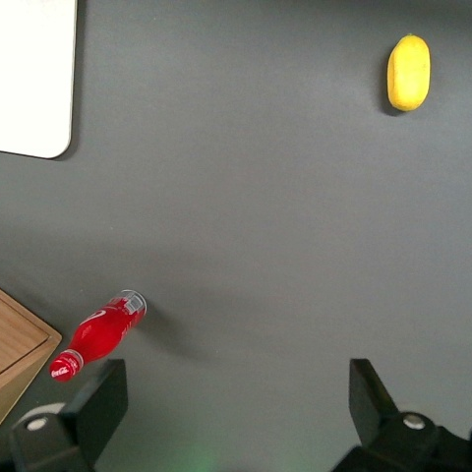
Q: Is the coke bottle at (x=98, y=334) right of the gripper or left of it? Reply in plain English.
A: To center on the coke bottle at (x=98, y=334), the arm must translate left.
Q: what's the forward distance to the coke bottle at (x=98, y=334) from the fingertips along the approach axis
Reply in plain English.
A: The forward offset of the coke bottle at (x=98, y=334) from the gripper's fingertips along the approach axis is 29.2 centimetres.
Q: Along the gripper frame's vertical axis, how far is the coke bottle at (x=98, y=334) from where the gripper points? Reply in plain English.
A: The TCP, moving up or down in the gripper frame to center on the coke bottle at (x=98, y=334), needs to go 10.5 centimetres down.
